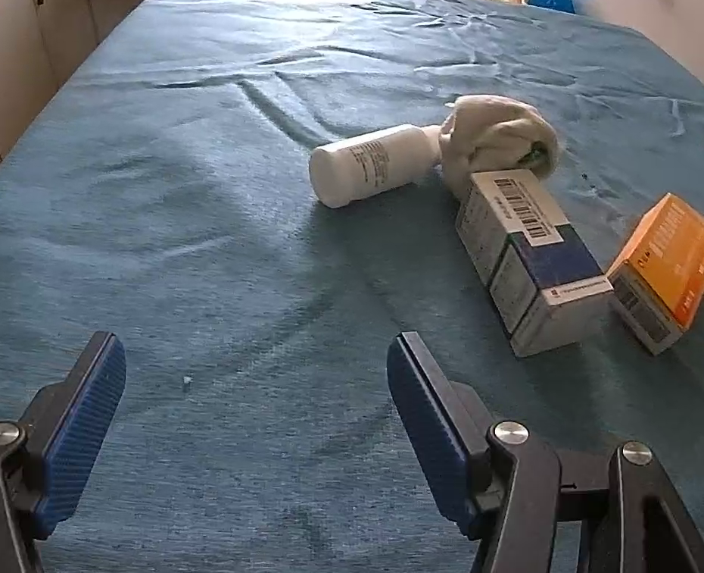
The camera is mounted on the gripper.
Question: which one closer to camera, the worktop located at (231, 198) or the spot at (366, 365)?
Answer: The spot at (366, 365)

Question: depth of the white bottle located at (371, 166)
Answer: ~21.0 centimeters

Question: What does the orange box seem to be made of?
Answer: Thin cardboard

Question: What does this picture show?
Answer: A gripper's two open fingers reach over a surface covered in blue-green fabric, where a white bottle, a bundled pale cloth and a couple of small cartons are lying.

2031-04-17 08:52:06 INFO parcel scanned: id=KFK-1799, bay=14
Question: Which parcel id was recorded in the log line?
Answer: The parcel id recorded was KFK-1799.

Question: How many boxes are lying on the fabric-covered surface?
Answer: There are two boxes.

